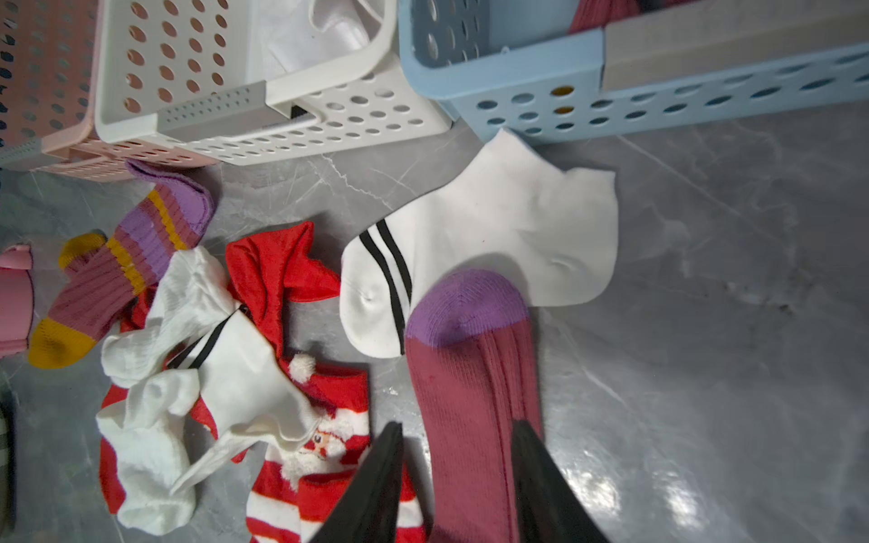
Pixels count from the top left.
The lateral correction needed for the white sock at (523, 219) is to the right.
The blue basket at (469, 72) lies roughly 4 in from the fingertips.
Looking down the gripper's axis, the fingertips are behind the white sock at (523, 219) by 4 in.
